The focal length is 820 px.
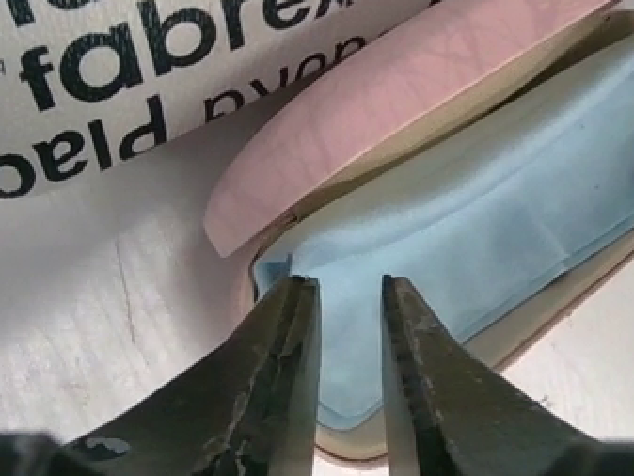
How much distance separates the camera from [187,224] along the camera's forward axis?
0.183 metres

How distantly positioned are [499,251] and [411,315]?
105mm

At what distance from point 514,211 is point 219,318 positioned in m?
0.085

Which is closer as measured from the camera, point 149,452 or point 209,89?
point 149,452

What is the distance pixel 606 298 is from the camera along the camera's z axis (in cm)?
26.7

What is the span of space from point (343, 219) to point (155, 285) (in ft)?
0.150

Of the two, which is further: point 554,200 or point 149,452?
point 554,200

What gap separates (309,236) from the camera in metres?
0.162

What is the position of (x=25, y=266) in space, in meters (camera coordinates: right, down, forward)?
(-0.057, 0.006, 0.166)

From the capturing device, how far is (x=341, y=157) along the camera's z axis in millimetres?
127

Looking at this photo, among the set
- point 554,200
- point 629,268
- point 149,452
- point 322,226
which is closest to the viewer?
point 149,452

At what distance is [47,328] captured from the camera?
0.171 metres

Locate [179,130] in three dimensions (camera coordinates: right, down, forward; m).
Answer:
(-0.024, -0.019, 0.148)

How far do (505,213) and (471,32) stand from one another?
0.303 ft

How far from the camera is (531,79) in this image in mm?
196

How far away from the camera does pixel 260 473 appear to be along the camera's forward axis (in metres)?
0.072

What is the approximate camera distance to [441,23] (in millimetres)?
134

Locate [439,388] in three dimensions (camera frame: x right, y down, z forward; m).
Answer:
(0.014, 0.017, 0.090)

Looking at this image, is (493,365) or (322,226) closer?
(322,226)

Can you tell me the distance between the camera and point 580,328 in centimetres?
26.2

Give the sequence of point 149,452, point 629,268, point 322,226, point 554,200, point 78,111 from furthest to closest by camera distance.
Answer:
point 629,268, point 554,200, point 322,226, point 78,111, point 149,452

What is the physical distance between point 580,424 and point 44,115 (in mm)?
210

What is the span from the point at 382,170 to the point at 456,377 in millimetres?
87
